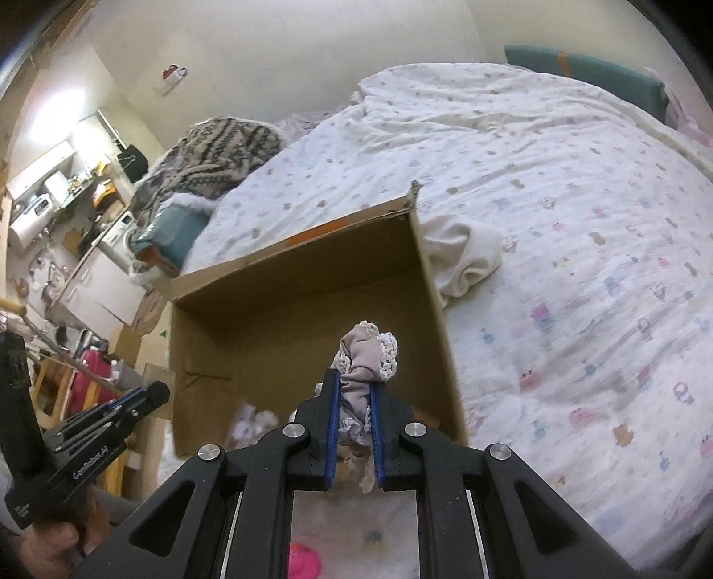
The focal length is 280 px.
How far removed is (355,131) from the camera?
0.743 meters

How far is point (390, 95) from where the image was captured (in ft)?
2.998

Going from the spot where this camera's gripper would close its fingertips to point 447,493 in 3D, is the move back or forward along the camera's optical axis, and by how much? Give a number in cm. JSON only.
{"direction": "back", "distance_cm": 7.9}

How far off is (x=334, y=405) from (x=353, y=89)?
67.88 inches

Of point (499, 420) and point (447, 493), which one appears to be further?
point (499, 420)

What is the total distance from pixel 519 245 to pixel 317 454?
33.9 cm

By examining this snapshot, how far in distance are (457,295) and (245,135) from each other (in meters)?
0.977

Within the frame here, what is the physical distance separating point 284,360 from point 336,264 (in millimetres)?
138

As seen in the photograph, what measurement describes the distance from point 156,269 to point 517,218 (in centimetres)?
100.3

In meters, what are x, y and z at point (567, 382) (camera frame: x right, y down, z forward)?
(0.206, 0.071, 0.199)

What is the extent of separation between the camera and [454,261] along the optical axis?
0.282 m

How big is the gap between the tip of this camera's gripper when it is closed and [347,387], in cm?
2.1

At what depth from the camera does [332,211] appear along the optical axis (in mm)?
549

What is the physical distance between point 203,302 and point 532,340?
1.199ft

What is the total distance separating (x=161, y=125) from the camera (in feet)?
3.815

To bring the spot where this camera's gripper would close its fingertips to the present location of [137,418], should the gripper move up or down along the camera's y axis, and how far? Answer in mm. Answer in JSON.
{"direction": "down", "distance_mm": 44}

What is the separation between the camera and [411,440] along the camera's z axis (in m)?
0.071

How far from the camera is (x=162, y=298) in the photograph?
2.063 meters

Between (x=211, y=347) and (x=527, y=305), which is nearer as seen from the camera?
(x=527, y=305)

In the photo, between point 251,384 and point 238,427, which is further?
point 251,384

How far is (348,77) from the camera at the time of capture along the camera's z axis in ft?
3.805

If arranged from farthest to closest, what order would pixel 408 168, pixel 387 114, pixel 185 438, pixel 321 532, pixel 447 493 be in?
pixel 387 114, pixel 408 168, pixel 185 438, pixel 321 532, pixel 447 493

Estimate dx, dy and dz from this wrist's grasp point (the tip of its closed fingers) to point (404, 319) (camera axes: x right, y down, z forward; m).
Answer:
(0.050, -0.025, 0.151)

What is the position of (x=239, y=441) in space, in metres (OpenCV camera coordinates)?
(-0.130, 0.149, 0.263)

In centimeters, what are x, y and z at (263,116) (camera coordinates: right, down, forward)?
(-54.8, -116.1, 128.8)

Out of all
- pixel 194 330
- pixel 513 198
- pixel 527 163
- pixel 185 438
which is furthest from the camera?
pixel 527 163

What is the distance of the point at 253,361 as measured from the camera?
1.104 ft
